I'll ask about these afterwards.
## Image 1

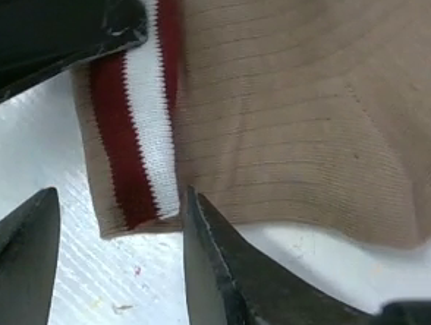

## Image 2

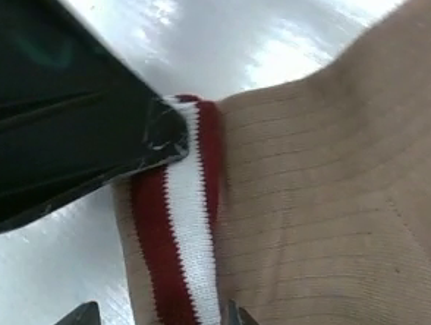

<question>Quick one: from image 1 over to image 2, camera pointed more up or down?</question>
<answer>Up</answer>
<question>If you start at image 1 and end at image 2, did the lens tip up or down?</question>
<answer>Up</answer>
